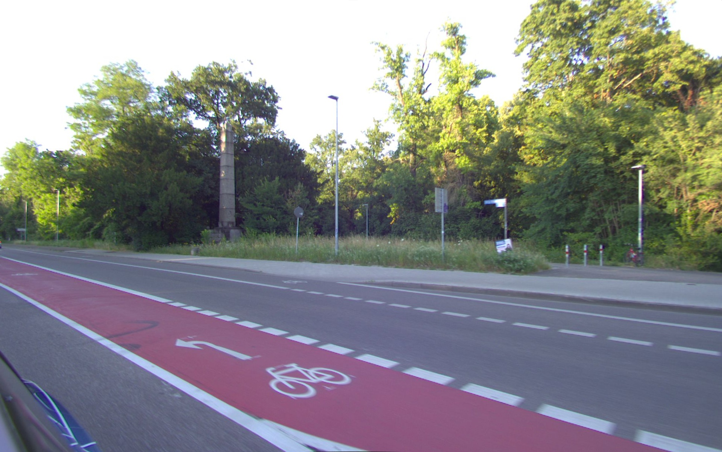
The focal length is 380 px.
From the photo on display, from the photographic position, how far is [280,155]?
129 feet

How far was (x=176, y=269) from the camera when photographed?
18496mm

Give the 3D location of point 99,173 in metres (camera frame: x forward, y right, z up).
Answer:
(30.04, -20.51, 4.00)

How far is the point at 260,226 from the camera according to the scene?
3452 centimetres

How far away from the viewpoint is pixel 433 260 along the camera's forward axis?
52.7ft

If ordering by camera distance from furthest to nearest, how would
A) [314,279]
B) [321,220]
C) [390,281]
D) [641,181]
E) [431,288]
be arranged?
[321,220] → [641,181] → [314,279] → [390,281] → [431,288]

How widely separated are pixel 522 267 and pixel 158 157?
3048 centimetres

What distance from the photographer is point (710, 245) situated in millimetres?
17247

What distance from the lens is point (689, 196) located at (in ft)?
65.5

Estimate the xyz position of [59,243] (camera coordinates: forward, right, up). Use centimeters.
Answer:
(5975, -4713, -288)

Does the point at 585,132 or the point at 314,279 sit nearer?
the point at 314,279

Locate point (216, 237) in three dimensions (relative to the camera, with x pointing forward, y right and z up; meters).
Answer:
(33.94, -12.53, -1.12)

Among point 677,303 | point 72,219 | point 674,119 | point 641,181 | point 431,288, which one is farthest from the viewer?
point 72,219

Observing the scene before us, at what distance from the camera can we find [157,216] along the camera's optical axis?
30185 millimetres

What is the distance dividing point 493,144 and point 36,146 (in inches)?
2982

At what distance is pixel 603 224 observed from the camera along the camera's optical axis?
2022 cm

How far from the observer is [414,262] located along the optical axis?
16.5 metres

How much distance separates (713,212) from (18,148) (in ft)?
293

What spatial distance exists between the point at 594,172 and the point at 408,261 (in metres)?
11.0

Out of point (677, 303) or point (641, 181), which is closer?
point (677, 303)

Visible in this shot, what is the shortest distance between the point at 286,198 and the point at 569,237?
24.0m

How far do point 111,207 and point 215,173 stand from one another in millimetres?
10022
